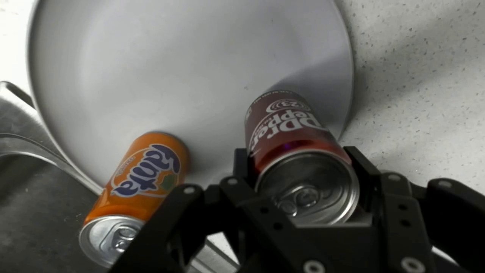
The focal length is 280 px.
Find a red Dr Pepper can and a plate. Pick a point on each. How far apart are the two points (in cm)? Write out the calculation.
Red Dr Pepper can: at (304, 173), depth: about 14.0 cm
Plate: at (145, 65), depth: about 23.1 cm
Offset in the image plane: about 13.6 cm
Depth offset = 23.1 - 14.0 = 9.1 cm
Distance = sqrt(offset in the image plane^2 + depth offset^2) = sqrt(13.6^2 + 9.1^2) = 16.4 cm
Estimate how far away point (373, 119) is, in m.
0.268
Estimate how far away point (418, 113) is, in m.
0.267
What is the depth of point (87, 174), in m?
0.264
